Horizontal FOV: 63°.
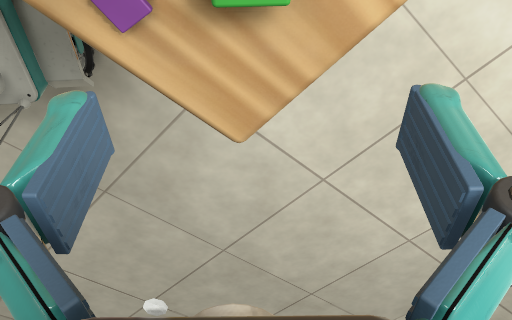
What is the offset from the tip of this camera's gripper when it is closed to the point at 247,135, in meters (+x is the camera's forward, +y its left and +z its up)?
(0.312, 0.008, 0.013)

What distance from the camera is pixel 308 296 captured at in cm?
219.9

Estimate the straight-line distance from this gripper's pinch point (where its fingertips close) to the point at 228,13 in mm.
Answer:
248

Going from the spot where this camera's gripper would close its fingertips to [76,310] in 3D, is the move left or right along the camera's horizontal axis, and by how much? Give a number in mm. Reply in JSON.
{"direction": "left", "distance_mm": 33}

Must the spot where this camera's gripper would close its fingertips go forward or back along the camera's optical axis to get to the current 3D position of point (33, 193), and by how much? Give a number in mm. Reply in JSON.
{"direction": "back", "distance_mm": 39}

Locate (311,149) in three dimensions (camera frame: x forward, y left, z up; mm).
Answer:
(1503, -201, 38)

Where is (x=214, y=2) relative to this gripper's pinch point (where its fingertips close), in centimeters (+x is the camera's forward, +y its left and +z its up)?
(17.4, 3.0, 10.4)

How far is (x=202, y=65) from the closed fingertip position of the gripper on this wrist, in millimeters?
268

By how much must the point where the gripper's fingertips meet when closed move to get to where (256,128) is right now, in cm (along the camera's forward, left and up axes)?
(30.7, -0.1, 2.0)

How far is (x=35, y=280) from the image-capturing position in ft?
0.26

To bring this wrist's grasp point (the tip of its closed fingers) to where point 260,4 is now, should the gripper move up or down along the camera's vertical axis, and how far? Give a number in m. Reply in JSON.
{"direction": "up", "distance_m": 0.103}

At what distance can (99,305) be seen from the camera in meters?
2.17

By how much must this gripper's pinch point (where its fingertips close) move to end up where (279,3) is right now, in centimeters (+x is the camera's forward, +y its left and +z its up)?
(17.6, -1.9, 10.4)

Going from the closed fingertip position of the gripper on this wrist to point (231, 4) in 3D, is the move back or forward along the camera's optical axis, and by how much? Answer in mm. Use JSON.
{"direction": "forward", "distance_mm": 175}

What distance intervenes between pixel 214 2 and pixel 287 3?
0.179 ft

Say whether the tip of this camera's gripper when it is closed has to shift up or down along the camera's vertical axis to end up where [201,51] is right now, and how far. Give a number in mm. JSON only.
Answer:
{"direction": "up", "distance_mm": 85}

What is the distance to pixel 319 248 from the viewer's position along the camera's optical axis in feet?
6.28

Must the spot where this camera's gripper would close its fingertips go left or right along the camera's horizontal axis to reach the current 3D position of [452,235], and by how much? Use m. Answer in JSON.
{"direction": "right", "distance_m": 0.051}
